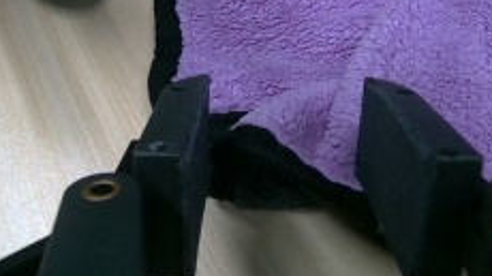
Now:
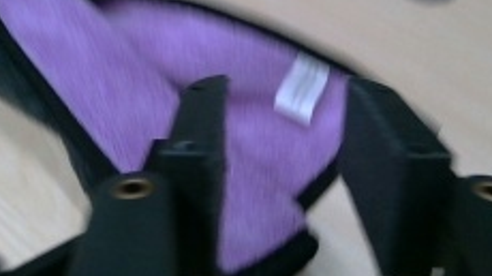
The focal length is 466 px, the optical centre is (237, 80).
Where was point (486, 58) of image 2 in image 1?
out of view
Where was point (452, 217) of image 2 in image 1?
on the gripper
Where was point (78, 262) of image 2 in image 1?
on the gripper
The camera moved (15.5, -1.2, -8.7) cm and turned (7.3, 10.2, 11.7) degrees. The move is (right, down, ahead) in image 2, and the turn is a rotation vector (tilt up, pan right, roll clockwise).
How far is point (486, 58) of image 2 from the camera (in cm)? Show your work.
In image 1: out of view, so can't triangulate
Depth by eye ≈ 26.8 cm
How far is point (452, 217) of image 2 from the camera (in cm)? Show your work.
In image 1: it moves with the camera, so can't triangulate
Depth by eye ≈ 6.7 cm
